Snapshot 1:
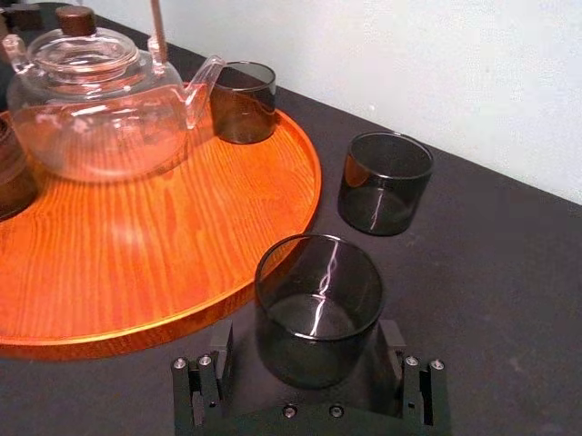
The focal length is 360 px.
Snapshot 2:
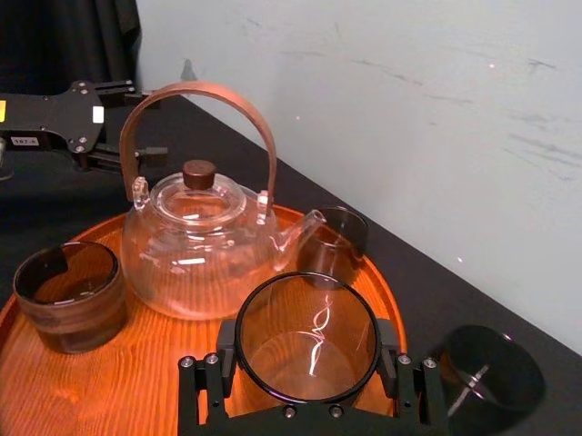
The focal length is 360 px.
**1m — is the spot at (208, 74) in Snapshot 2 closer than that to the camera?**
Yes.

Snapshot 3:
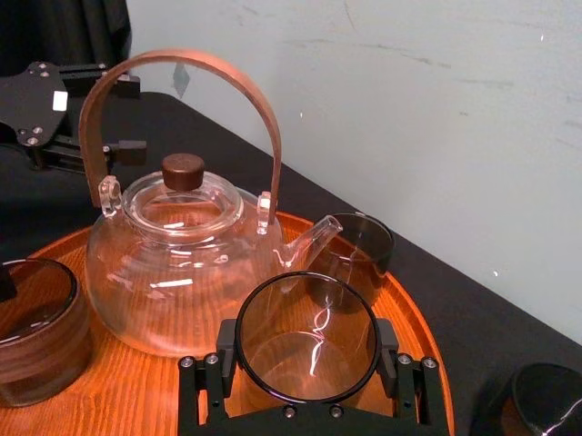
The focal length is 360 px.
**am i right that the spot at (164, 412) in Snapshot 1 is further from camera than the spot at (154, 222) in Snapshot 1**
No.

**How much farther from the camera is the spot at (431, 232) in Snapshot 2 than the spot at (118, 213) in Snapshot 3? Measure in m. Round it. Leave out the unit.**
0.20

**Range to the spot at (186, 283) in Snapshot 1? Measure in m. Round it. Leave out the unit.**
0.24

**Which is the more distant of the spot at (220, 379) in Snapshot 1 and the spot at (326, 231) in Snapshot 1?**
spot at (326, 231) in Snapshot 1

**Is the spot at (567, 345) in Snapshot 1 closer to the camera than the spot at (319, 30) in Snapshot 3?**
Yes.

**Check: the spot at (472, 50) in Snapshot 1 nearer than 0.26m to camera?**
No.

